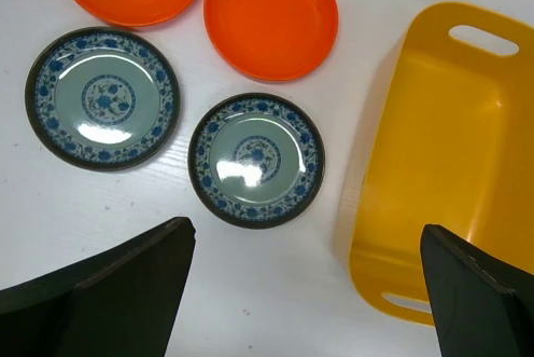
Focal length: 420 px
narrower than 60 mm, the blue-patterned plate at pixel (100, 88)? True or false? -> false
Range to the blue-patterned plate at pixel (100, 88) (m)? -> 0.447 m
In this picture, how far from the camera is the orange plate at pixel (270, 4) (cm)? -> 48.3 cm
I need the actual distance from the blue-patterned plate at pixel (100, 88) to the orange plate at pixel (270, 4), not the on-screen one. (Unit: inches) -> 8.2 in
